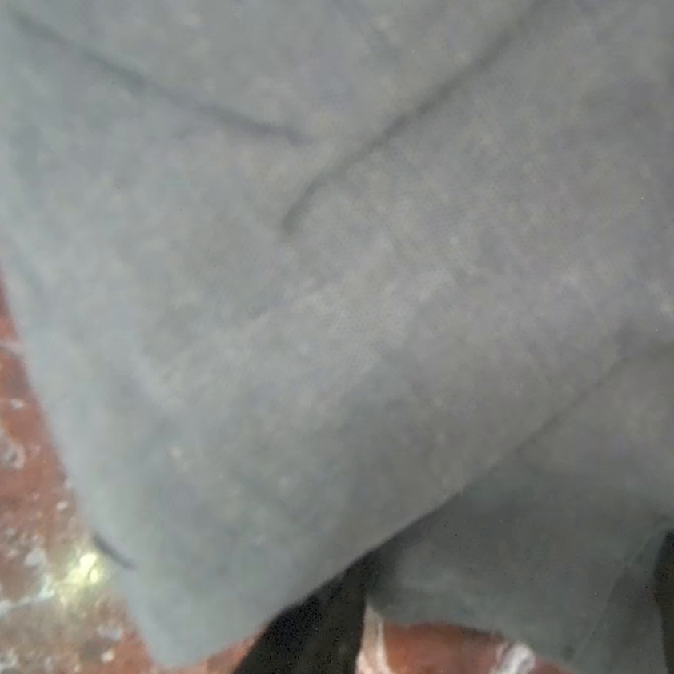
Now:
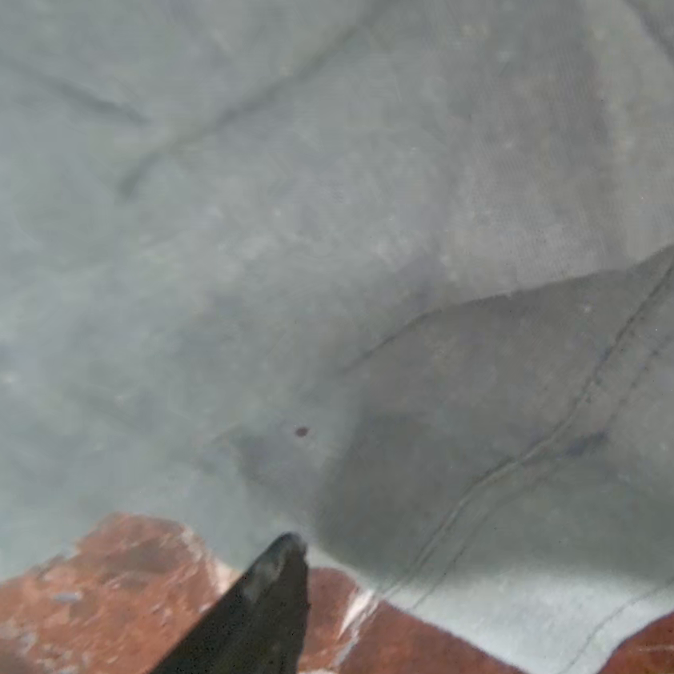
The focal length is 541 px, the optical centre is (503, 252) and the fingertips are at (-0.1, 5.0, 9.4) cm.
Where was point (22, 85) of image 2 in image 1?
[176, 116]
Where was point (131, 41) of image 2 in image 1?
[287, 45]
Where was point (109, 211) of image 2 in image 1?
[270, 253]
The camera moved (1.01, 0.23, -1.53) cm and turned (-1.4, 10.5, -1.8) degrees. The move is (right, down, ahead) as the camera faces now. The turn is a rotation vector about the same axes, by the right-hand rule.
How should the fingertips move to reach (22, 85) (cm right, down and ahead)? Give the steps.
Match in image 1: (176, 116)
Lens distortion: small
Corrected for the turn = (176, 116) rotated by (1.4, -10.5, 1.8) degrees = (24, 67)
Disparity in y = 67 - 85 = -18 px
Pixels from centre = 67 - 252 = -185 px
Depth = (focal length * move down - pixels from centre * move ahead) / disparity = (541 * 0.23 - (-185) * (-1.53)) / (-18) = (124.43 - 283.05) / (-18) = -158.62 / (-18) = 8.8 cm
Right of the camera = (x - centre x) * depth / focal length = (22 - 503) * 8.8 / 541 = -7.8 cm
Down from the camera = (y - centre y) * depth / focal length = (85 - 252) * 8.8 / 541 = -2.7 cm
From the fingertips = (right, down, depth) - fingertips = (-7.8, -2.7, 8.8) - (-0.1, 5.0, 9.4) = (-7.7, -7.7, -0.6) cm
Would the fingertips close on that exact spot? no
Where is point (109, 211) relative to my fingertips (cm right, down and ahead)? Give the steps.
Match in image 1: (270, 253)
Lens distortion: small, but non-square pixels can throw off triangulation
Estimated depth ~ 8.5 cm
Right of the camera = (x - centre x) * depth / focal length = (109 - 503) * 8.5 / 541 = -6.2 cm
Down from the camera = (y - centre y) * depth / focal length = (211 - 252) * 8.5 / 541 = -0.6 cm
From the fingertips = (right, down, depth) - fingertips = (-6.2, -0.6, 8.5) - (-0.1, 5.0, 9.4) = (-6.1, -5.6, -0.9) cm
Would the fingertips close on that exact spot? no
